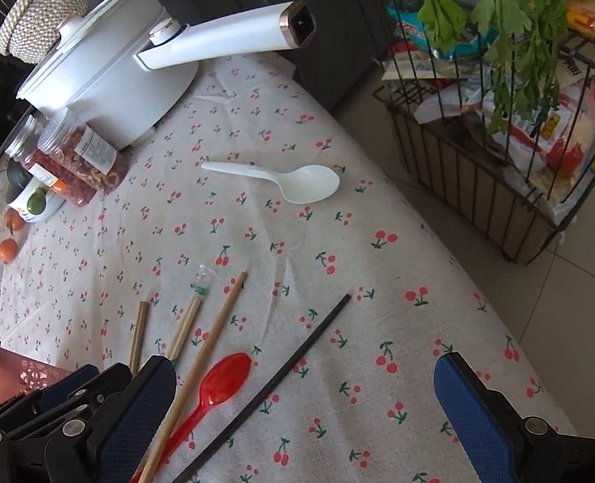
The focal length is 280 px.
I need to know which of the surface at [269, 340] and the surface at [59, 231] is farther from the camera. the surface at [59, 231]
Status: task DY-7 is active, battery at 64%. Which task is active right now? DY-7
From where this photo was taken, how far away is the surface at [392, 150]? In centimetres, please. 62 centimeters
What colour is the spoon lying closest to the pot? The spoon closest to the pot is white.
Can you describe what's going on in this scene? A table with a cherry-patterned cloth holds a pot, some jars, two spoons and several chopstick-like sticks. A gripper reaches in from the bottom edge, and a wire basket with leafy greens and packaged goods stands beside the table.
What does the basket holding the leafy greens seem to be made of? Dark metal wire
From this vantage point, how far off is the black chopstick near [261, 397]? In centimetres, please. 20 centimeters
